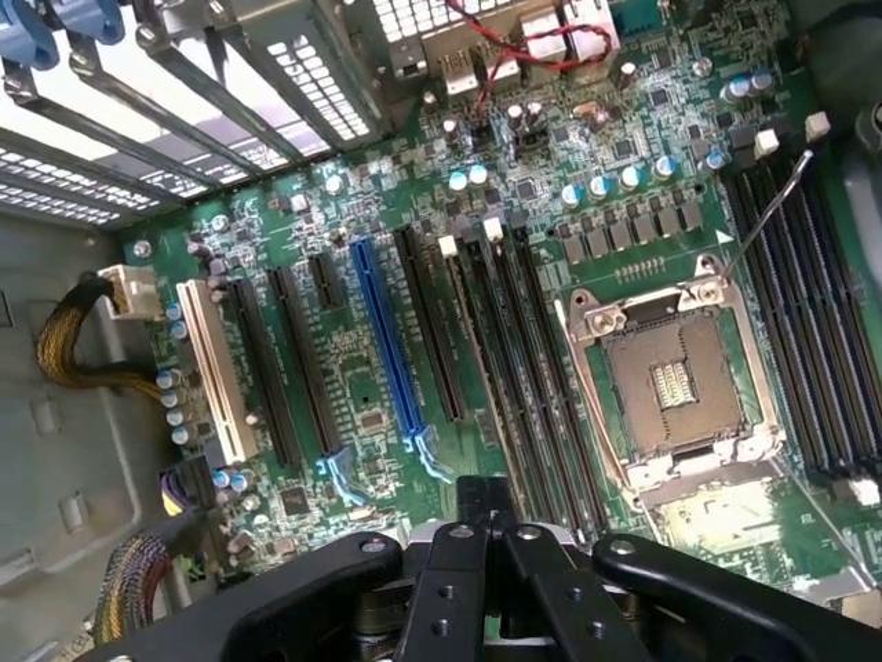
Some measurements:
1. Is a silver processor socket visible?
Yes.
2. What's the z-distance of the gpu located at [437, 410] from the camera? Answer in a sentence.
I can't find the gpu in this picture.
